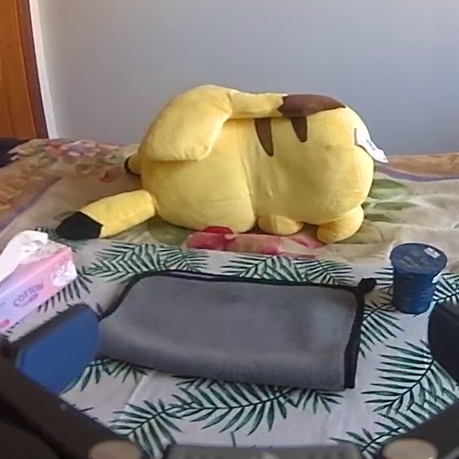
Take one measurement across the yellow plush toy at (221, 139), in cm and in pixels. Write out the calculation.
True size ≈ 22.1 cm
Edge pixels: (221, 226), (222, 87)
Size in pixels = √((222 − 221)² + (226 − 87)²) = 139 px
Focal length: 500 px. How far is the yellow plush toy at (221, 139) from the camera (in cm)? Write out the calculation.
Depth = focal length × true size ÷ size in pixels = 500 × 22.1 ÷ 139 = 79.5 cm
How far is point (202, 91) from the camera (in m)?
0.798
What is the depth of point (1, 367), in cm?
7.4
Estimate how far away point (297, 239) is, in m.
0.791
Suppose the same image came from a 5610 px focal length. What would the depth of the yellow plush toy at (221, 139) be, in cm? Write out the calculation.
Depth = focal length × true size ÷ size in pixels = 5610 × 22.1 ÷ 139 = 891.9 cm
